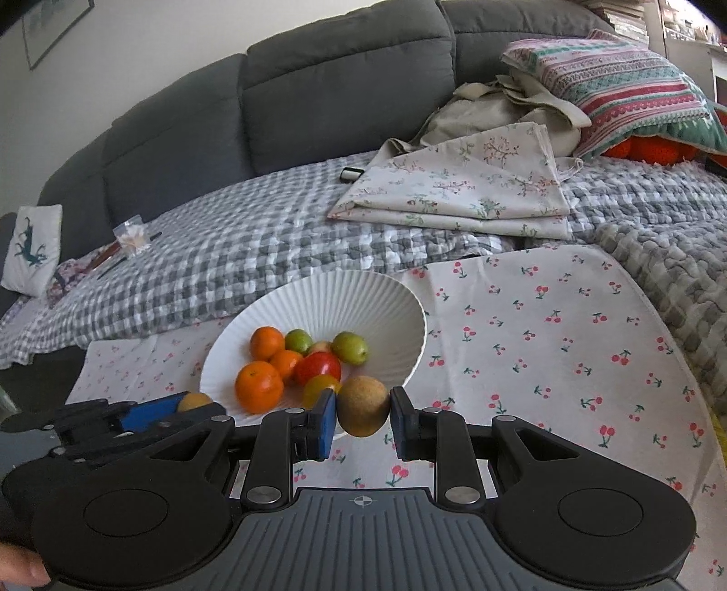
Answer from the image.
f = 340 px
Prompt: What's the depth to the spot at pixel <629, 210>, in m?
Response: ~0.336 m

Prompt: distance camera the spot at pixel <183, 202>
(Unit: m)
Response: ~0.868 m

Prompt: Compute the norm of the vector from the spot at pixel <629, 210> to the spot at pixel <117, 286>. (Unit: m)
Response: ~0.817 m

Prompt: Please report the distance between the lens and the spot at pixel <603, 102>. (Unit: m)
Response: ~0.344 m

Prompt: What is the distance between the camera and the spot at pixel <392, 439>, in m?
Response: ~0.248 m

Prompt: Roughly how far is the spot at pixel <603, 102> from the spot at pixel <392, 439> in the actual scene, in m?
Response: ~0.550 m

